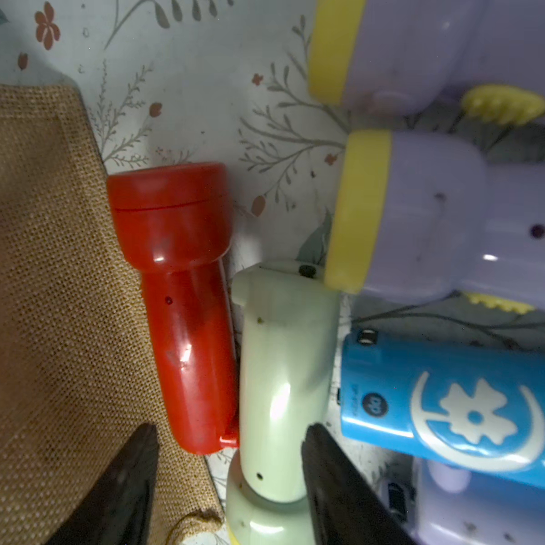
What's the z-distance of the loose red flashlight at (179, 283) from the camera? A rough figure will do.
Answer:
11 centimeters.
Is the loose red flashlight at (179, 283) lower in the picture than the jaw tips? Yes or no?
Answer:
No.
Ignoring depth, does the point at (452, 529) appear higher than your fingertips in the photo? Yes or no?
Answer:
No.
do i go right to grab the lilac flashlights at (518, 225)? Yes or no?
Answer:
Yes.
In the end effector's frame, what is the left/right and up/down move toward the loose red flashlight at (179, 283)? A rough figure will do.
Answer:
2 centimeters left / 3 centimeters up.
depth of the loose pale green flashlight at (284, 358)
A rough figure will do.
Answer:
11 centimeters.
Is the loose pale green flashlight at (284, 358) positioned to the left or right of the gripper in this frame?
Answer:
Right.
